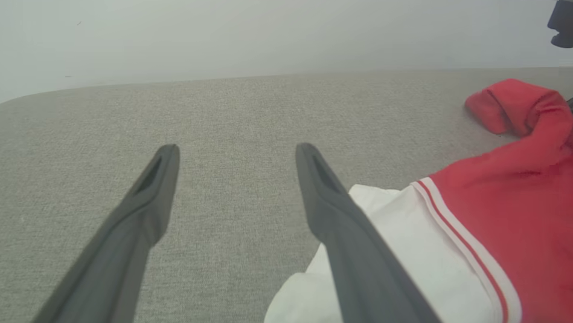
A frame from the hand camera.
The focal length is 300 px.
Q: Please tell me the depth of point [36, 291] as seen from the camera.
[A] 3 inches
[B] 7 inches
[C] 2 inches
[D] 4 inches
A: [B] 7 inches
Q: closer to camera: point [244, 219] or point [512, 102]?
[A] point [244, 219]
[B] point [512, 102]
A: [A] point [244, 219]
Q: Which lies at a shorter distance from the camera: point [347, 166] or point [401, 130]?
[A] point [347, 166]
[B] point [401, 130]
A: [A] point [347, 166]
